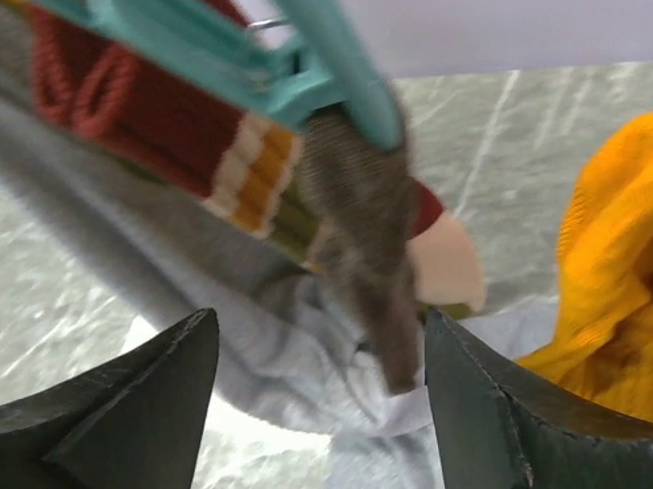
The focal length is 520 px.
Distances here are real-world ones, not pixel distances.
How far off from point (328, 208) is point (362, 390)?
248 millimetres

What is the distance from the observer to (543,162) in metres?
0.429

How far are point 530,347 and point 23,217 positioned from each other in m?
0.564

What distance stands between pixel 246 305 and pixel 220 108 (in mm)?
189

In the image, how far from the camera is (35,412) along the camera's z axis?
0.076 metres

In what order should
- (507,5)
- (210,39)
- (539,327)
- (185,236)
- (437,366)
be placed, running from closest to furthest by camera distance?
(210,39) < (437,366) < (185,236) < (539,327) < (507,5)

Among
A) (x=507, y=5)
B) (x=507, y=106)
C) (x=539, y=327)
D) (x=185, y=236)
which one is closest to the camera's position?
(x=185, y=236)

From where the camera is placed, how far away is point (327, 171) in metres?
0.099

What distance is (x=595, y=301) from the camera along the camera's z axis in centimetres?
10.4

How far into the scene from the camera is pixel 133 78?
0.416 ft

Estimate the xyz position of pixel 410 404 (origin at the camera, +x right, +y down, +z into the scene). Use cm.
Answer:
(5.3, 10.2, 32.6)

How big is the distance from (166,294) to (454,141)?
301mm

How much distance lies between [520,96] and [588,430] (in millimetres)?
451

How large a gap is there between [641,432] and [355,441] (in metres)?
0.331

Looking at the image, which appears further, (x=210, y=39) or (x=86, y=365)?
(x=86, y=365)

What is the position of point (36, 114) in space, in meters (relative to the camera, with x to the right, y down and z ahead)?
(-0.115, -0.052, 0.209)

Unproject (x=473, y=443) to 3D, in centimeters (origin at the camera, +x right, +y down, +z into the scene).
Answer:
(2.7, 3.7, 9.4)

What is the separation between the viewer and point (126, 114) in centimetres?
12.7

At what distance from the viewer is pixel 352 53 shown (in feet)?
0.279

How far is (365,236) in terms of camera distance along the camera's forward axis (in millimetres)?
114

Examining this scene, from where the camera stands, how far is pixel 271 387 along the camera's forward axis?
12.83 inches

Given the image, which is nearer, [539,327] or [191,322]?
[191,322]

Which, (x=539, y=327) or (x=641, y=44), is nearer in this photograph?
(x=539, y=327)
